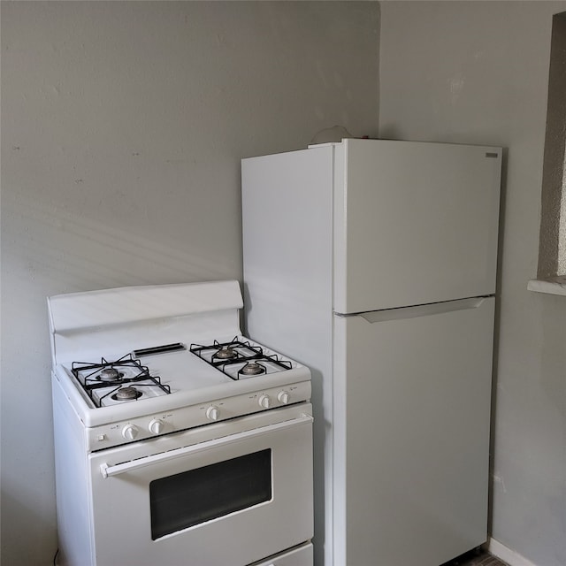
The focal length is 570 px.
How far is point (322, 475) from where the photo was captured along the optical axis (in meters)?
2.02

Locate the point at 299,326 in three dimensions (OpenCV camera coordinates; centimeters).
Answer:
(6, 16, 204)

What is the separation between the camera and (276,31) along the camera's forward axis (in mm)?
2379

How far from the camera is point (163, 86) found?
215 cm

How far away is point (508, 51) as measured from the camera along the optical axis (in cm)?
210

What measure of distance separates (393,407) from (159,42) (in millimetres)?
1571

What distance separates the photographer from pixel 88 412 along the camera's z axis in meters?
1.55

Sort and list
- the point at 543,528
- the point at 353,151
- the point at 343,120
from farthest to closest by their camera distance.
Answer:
the point at 343,120, the point at 543,528, the point at 353,151

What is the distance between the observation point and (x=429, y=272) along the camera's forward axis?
1.97 metres

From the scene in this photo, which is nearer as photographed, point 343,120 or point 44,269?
point 44,269

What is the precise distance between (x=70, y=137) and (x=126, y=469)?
3.77 feet

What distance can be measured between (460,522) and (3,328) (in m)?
1.82

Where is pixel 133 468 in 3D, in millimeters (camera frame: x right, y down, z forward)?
(-412, 509, 1570)

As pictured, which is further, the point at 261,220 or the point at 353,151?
the point at 261,220

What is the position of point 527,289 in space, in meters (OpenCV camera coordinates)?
(0.89, 0.02, 2.08)

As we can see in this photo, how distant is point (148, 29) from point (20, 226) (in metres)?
0.85

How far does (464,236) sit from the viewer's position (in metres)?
2.04

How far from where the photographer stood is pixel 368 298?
1.84 metres

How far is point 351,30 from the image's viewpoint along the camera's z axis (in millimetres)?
2582

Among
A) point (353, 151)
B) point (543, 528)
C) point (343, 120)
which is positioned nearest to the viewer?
point (353, 151)

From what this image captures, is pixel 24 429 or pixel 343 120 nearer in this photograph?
pixel 24 429

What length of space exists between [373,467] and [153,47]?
5.58 feet

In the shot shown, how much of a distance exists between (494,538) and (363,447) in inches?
34.2
